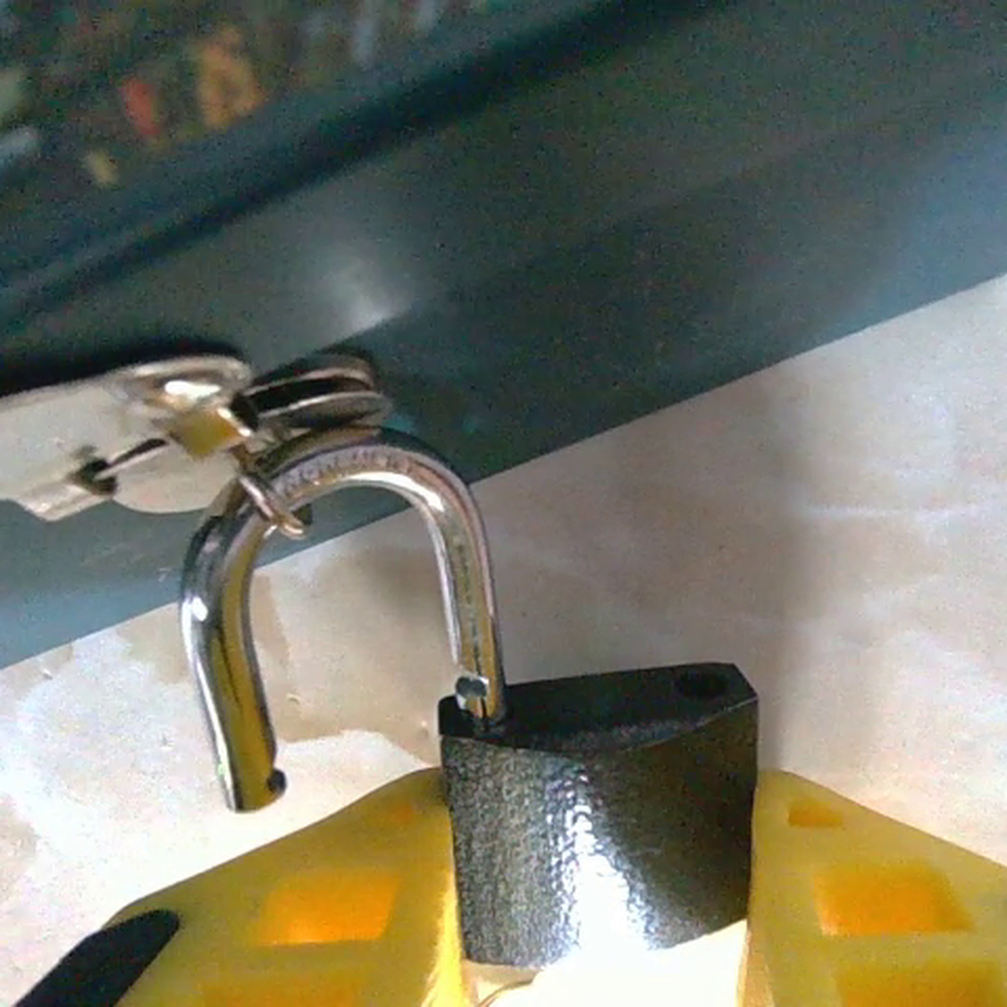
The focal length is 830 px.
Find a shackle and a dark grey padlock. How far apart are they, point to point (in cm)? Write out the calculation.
Shackle: at (301, 470), depth ≈ 6.7 cm
Dark grey padlock: at (601, 812), depth ≈ 7.9 cm
Offset across the image ≈ 4.0 cm
Depth offset = 7.9 − 6.7 = 1.2 cm
Straight-line distance = √(offset across the image² + depth offset²) = √(4.0² + 1.2²) = 4.2 cm
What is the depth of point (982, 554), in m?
0.10
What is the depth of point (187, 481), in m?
0.07
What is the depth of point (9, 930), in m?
0.11
